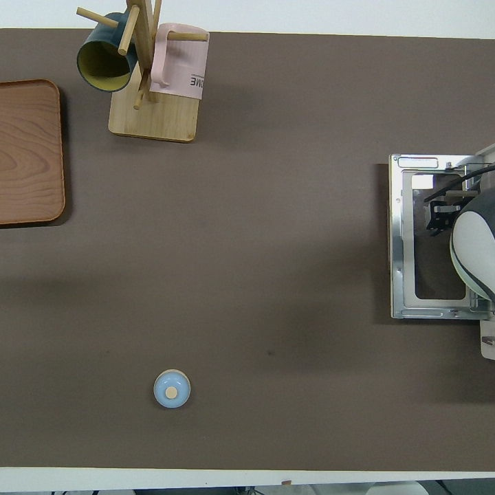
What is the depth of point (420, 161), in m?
0.830
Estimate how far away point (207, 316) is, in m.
0.841
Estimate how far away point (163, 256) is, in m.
0.849
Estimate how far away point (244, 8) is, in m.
0.890
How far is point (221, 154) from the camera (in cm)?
87.3
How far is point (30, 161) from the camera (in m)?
0.854
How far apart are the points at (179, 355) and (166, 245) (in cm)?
19.7
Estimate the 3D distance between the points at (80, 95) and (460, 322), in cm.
80.0
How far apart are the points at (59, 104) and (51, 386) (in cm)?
51.0
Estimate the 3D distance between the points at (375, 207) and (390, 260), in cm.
10.0
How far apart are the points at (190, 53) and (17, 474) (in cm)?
74.8
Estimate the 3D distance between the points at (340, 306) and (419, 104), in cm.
40.6
